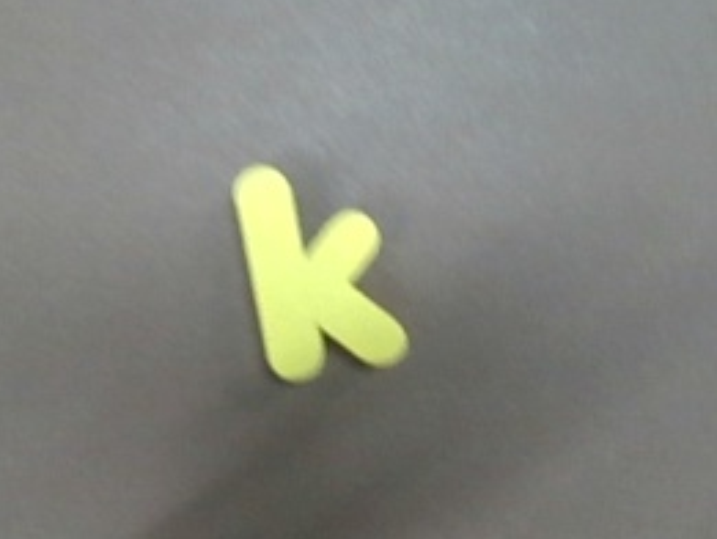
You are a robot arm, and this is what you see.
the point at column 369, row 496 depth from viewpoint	0.177 m
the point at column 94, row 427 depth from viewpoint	0.174 m
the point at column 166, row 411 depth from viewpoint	0.174 m
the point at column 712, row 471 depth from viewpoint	0.180 m
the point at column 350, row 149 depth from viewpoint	0.175 m
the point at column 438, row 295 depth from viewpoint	0.177 m
